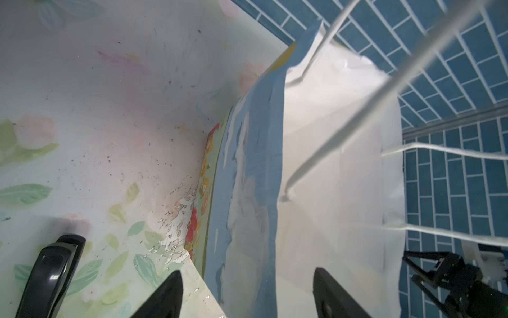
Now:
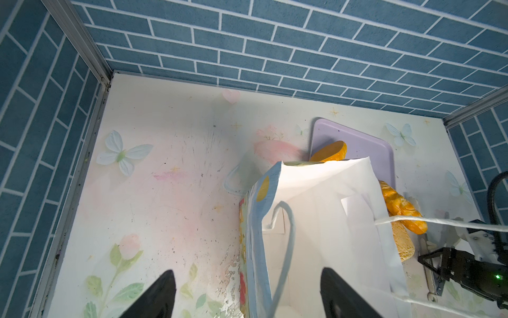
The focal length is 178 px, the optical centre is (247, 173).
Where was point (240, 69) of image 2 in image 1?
out of view
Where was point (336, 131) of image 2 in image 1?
hidden
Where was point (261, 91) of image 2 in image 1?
[261, 24]
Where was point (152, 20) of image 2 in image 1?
out of view
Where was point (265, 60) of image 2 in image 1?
out of view
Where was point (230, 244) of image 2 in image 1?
[188, 174]
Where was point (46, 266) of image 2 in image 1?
out of view
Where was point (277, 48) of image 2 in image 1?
out of view
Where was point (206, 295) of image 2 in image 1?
[145, 223]
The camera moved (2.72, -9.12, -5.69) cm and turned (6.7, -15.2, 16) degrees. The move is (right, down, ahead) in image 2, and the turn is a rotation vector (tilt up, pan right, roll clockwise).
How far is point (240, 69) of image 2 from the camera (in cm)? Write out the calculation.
Match in image 1: out of view, so can't triangulate
Depth ≈ 48.7 cm
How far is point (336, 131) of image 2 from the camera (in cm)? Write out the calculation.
Match in image 1: hidden, so can't triangulate
Depth ≈ 55.8 cm
